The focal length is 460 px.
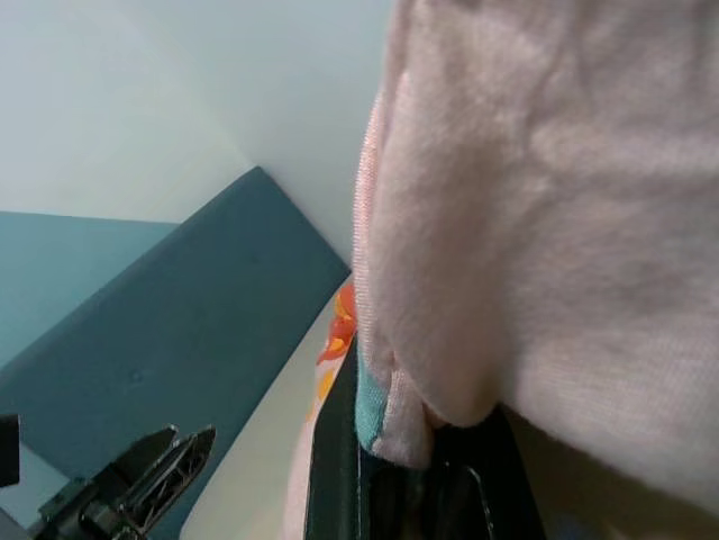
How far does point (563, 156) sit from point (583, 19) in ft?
0.06

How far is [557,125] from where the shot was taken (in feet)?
0.21

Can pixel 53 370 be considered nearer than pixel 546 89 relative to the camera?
No

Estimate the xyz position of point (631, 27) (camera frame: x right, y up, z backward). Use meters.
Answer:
(0.036, 0.031, -0.061)

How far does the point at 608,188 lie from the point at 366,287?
0.116ft

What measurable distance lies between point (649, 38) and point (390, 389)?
0.06 meters

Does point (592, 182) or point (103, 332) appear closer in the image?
point (592, 182)

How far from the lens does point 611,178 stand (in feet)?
0.20

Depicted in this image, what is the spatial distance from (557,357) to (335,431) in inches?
1.31

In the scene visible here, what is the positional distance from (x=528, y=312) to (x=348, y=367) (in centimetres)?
3.2

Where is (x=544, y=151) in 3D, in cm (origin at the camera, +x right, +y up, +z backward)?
(2.5, 1.6, -6.4)

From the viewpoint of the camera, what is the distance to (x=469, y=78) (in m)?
0.06

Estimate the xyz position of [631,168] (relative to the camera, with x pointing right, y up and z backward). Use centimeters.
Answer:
(3.6, 1.3, -6.2)

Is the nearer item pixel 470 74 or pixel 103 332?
pixel 470 74

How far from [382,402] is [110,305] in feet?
3.50

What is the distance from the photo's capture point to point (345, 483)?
0.06 meters

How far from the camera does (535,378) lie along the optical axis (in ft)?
0.20

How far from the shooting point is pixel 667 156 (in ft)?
0.20

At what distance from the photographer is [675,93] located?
6.1 cm

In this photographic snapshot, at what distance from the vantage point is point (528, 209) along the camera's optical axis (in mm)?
64

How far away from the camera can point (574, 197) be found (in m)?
0.06
